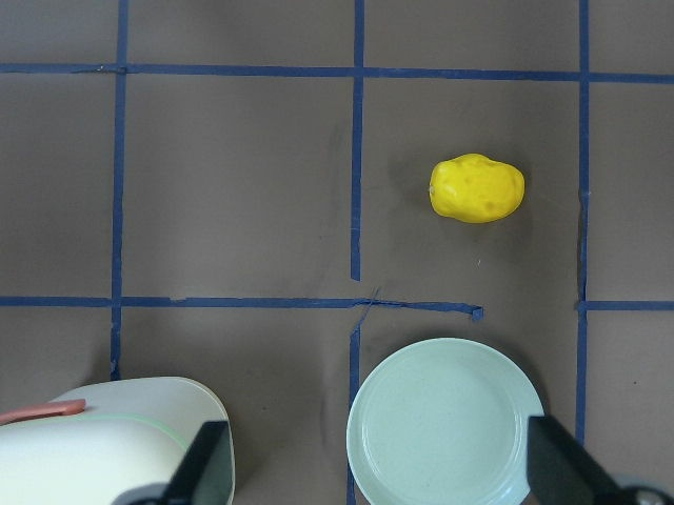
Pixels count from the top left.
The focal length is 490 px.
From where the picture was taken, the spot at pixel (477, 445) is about 49.8 cm away.
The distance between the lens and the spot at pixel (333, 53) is 50.0 cm.
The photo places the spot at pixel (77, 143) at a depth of 49.5 cm.
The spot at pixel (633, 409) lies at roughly 51.0 cm from the camera.
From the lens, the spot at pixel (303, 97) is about 50.0 cm away.
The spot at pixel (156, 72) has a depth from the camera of 49.6 cm.
